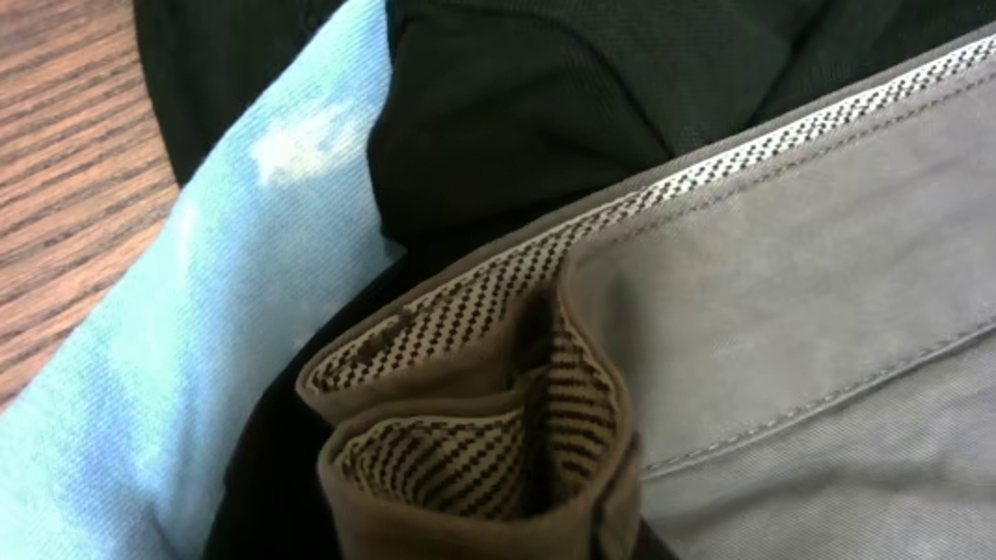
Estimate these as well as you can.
In the eye-in-hand camera, the up/down gap between the gripper's aim and the black garment at pixel (233, 0) is 7 centimeters up.
The distance between the lens and the light-blue garment at pixel (67, 533) is 9 centimeters.
The remaining forward travel before the fingers are even with the black garment at pixel (233, 0) is 3 centimeters.
